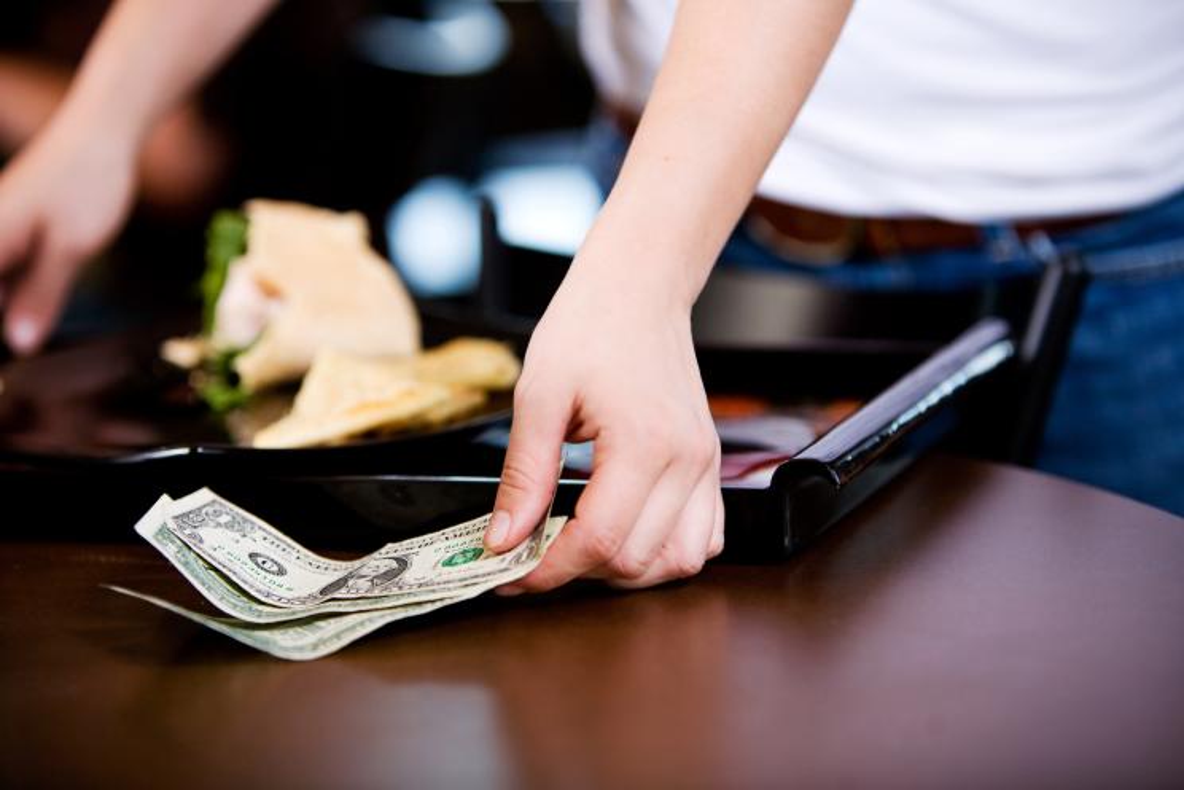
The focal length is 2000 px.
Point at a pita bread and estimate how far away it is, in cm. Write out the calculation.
Location: (390, 392)
Opposite edges: (257, 434), (518, 363)
Size in the image = √((518 - 257)² + (434 - 363)²) = 270 px
Physical size ≈ 12.0 cm
Distance from the camera = focal length · physical size / size in the image = 2000 · 12.0 / 270 = 88.9 cm
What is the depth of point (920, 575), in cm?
73.7
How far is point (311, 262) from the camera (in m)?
1.098
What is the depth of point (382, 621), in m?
0.682
